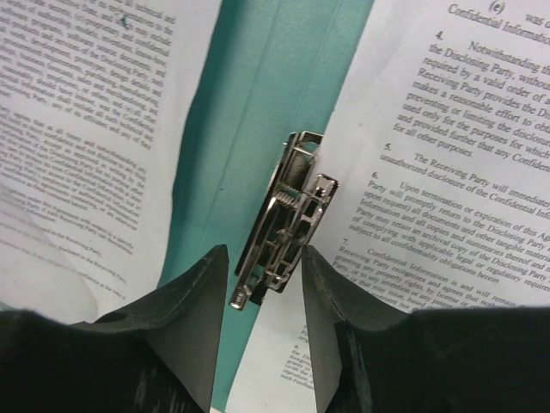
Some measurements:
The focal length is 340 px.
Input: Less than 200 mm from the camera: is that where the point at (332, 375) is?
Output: yes
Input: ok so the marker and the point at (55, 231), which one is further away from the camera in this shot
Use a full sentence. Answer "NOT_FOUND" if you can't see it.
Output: NOT_FOUND
